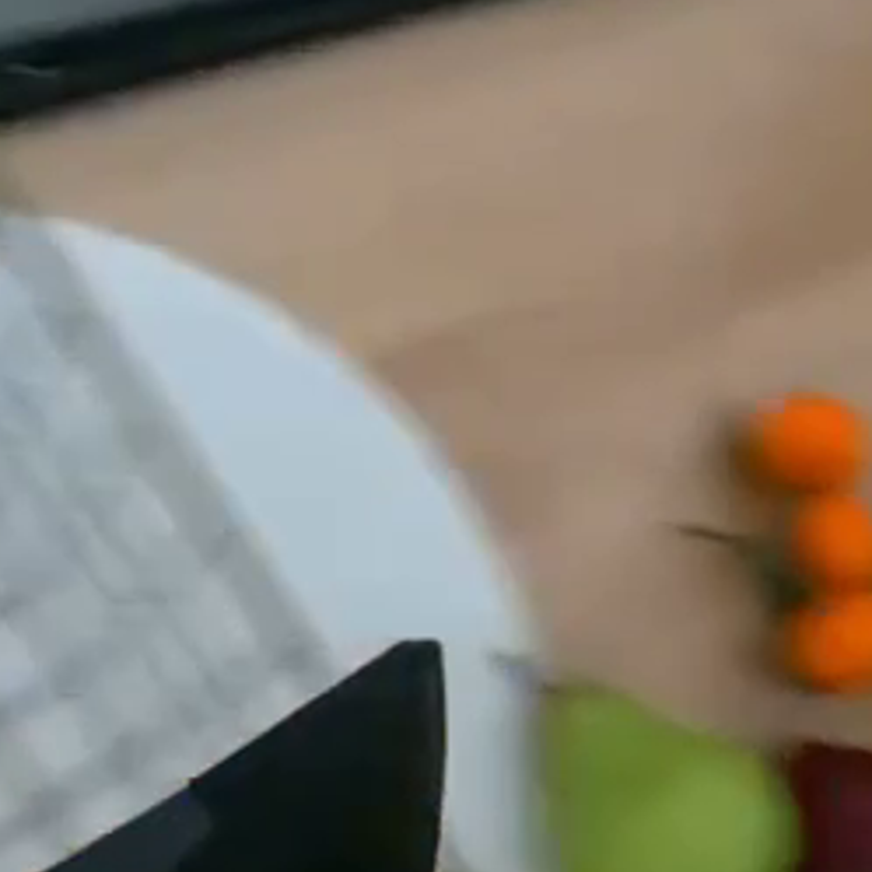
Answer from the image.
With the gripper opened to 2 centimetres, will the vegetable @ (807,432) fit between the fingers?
no
